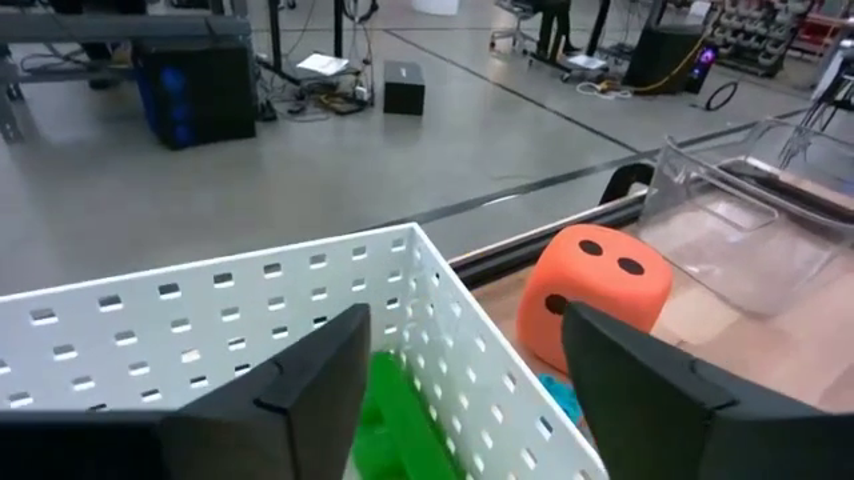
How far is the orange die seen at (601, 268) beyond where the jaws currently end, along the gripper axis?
about 15.8 cm
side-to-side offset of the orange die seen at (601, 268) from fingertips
right by 9.8 cm
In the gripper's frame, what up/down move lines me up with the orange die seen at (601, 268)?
down by 5.4 cm
